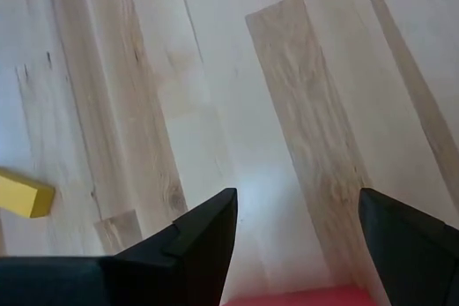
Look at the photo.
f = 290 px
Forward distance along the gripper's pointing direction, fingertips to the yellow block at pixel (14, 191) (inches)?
4.3 inches or so.
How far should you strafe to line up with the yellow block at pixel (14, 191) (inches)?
8.8 inches left to line up with the yellow block at pixel (14, 191).
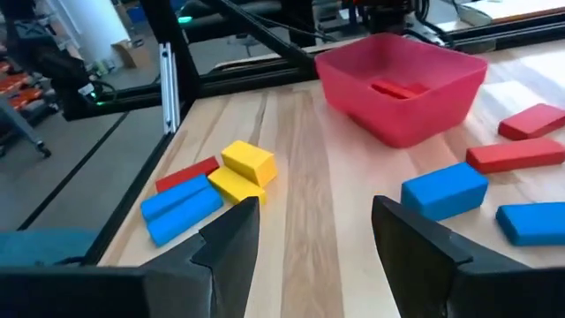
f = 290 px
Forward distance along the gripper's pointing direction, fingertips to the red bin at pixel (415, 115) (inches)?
7.6 inches or so.
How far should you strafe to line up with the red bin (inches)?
4.8 inches right to line up with the red bin.
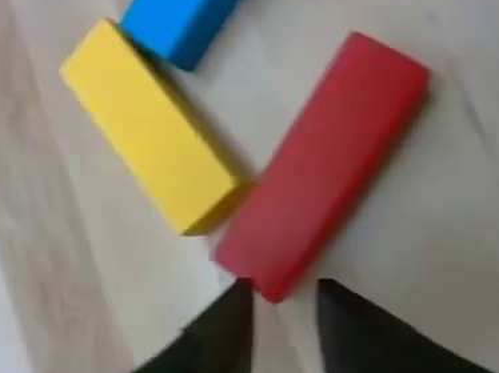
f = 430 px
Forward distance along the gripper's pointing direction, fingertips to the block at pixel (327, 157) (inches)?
0.8 inches or so.
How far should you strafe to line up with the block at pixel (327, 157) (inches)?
0.5 inches right to line up with the block at pixel (327, 157).
